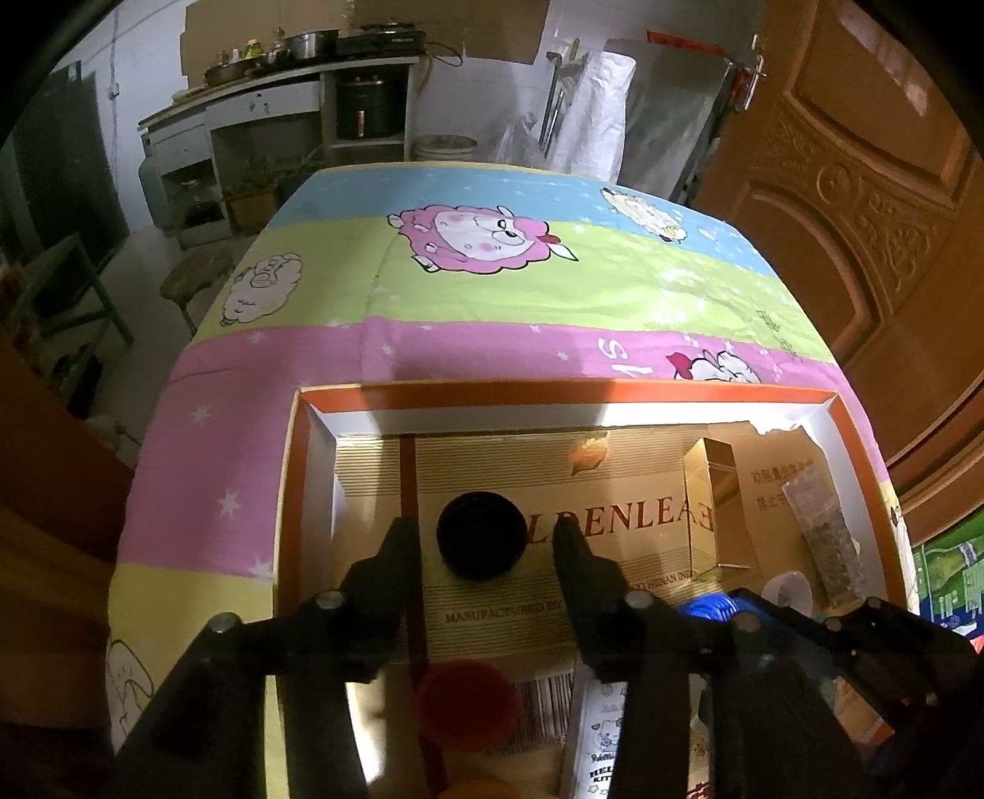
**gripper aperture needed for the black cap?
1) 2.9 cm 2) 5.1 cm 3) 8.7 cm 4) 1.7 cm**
1

